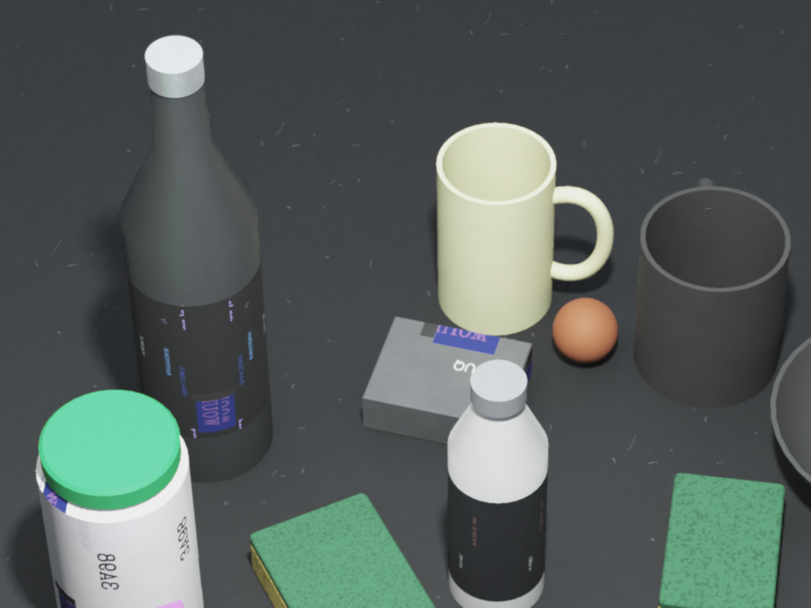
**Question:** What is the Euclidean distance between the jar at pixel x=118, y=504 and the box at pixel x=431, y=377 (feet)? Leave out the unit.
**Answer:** 0.9

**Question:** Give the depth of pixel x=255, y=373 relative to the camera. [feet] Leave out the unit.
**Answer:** 5.6

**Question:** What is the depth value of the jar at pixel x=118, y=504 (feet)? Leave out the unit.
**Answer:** 5.1

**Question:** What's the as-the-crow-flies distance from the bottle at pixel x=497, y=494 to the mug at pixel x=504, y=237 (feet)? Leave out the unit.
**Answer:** 0.7

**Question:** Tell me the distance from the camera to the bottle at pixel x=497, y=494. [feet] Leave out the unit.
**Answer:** 5.2

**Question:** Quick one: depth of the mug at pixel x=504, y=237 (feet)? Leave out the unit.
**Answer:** 5.8

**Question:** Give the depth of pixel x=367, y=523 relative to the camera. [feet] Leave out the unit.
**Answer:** 5.5

